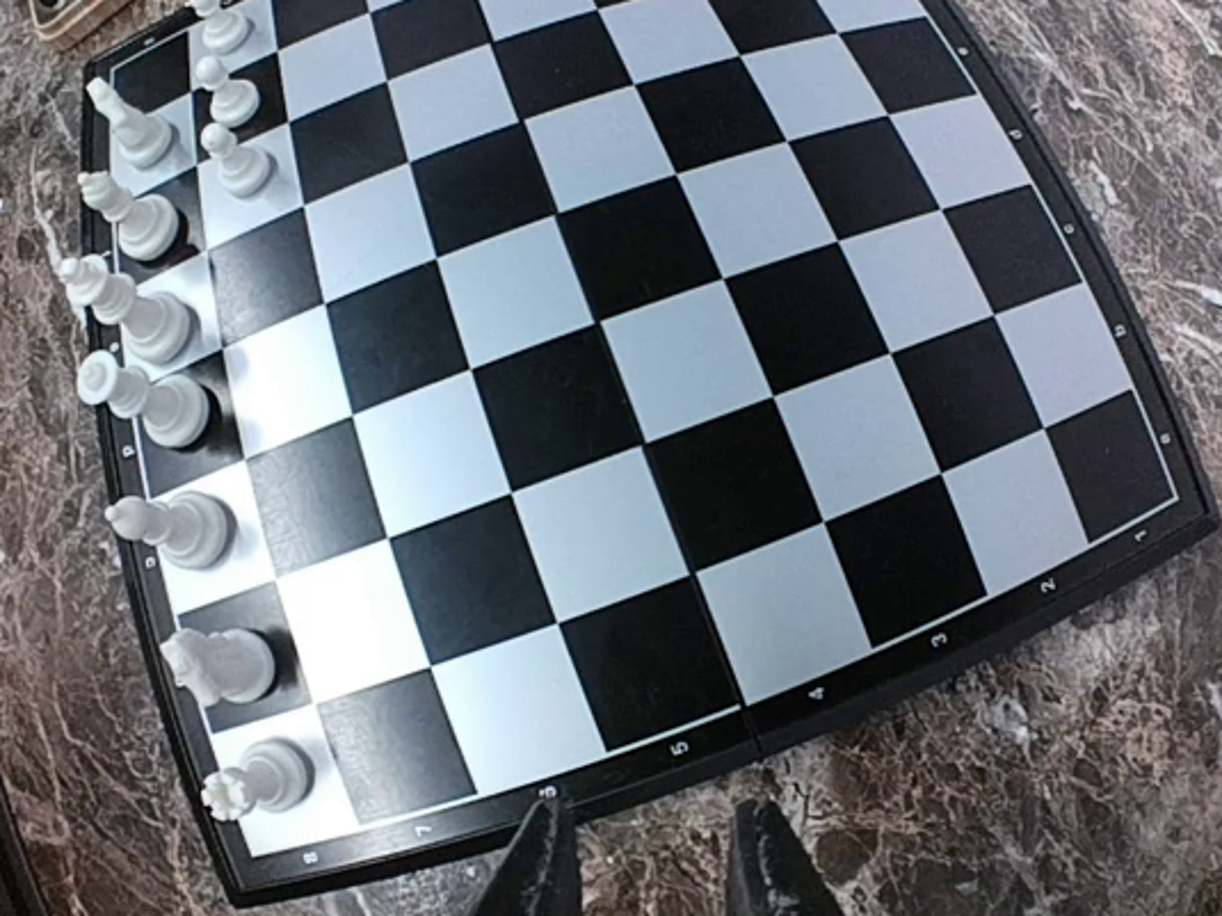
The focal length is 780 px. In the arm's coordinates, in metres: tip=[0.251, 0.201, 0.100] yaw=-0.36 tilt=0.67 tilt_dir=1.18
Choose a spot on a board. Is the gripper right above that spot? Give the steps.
Board: pixel (629, 323)
Where the gripper would land: (649, 743)
Gap right in the image ≈ -0.005 m
Gap up in the image ≈ 0.098 m
Image right, in the arm's axes = (cos(yaw), sin(yaw)) = (cos(-0.36), sin(-0.36)) = (0.936, -0.352)
Image up, in the arm's axes = (-sin(yaw), cos(yaw)) = (0.352, 0.936)
Move = gap right * image right + gap up * image up = -0.005 * (0.936, -0.352) + 0.098 * (0.352, 0.936) = (0.030, 0.093) m
Target = tip + move = (0.251, 0.201) + (0.030, 0.093) = (0.281, 0.294) m
Length of the move = sqrt(0.030^2 + 0.093^2) = 0.098 m
Lined up (within 0.02 m)? 0.098 >= 0.02, so no
